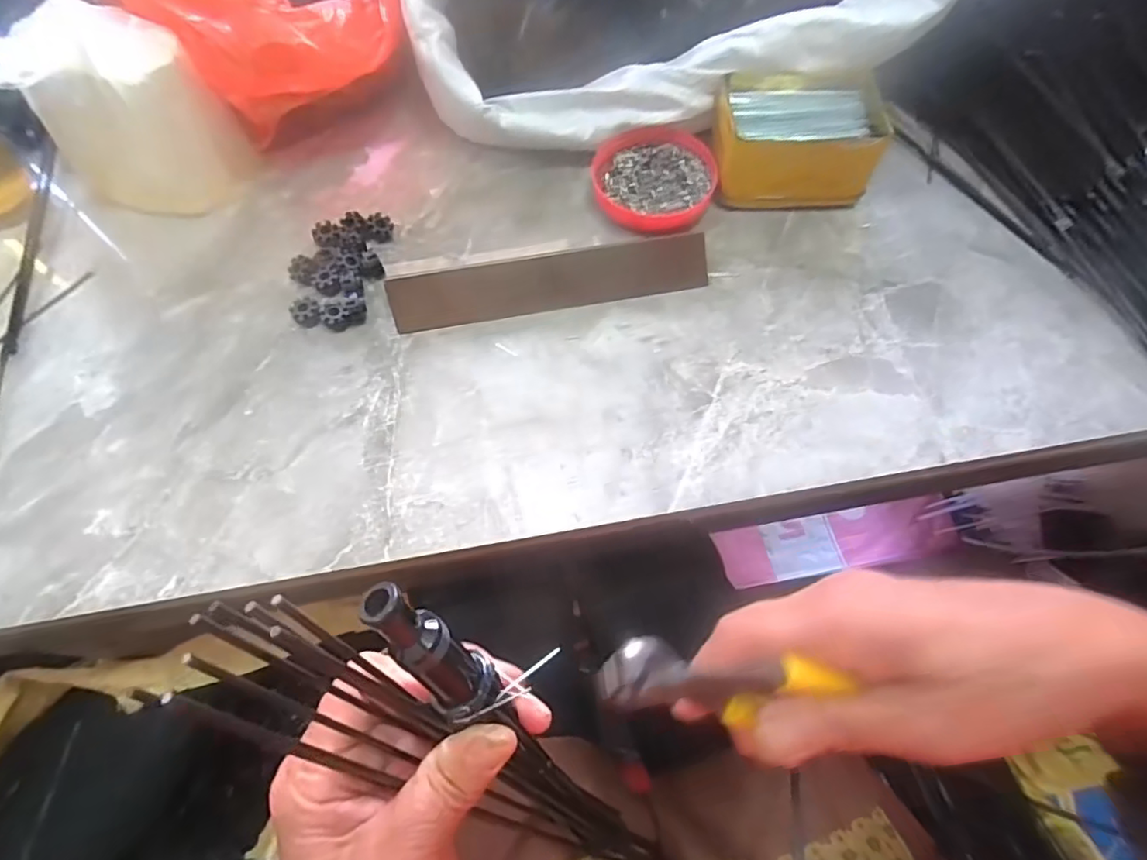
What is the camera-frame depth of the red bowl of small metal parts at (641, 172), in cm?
45.0
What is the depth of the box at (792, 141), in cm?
44.1
